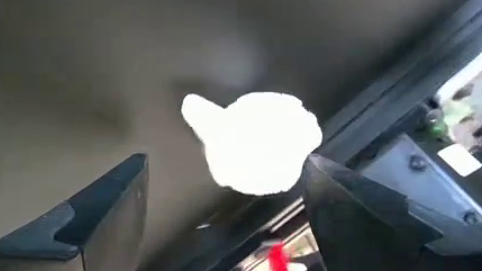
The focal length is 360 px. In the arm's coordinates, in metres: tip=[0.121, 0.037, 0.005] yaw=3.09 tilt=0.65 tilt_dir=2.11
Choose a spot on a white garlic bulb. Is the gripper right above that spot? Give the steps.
White garlic bulb: pixel (254, 141)
Spot straight below the gripper: (211, 129)
Offset right in the image ≈ 0.013 m
Offset up in the image ≈ -0.007 m
Image right, in the arm's axes = (cos(yaw), sin(yaw)) = (cos(3.09), sin(3.09)) = (-0.999, 0.052)
Image up, in the arm's axes = (-sin(yaw), cos(yaw)) = (-0.052, -0.999)
Move = offset right * image right + offset up * image up = 0.013 * (-0.999, 0.052) + (-0.007) * (-0.052, -0.999) = (-0.013, 0.008) m
Goal = tip + move = (0.121, 0.037) + (-0.013, 0.008) = (0.108, 0.045) m
Distance to move = sqrt((-0.013)^2 + 0.008^2) = 0.015 m
Lined up (within 0.02 m)? 0.015 < 0.02, so yes
